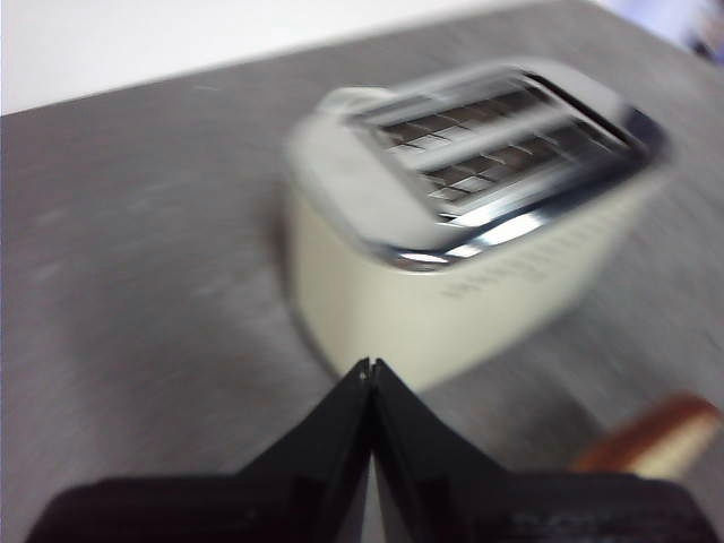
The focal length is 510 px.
Q: Looking at the picture, is the bread at (662, 434) down or up from the toaster at (453, 226)? Just say which.
A: down
Q: In the camera image, which side of the hand is the bread at (662, 434) on: right or left?
A: right
Q: In the photo, does the toaster at (453, 226) need to be moved right or left to come in line with the stationary gripper?
A: left
Q: Assess: does a 300 millimetres forward motion of the gripper leave the fingertips short of the toaster at (453, 226)?
A: nope
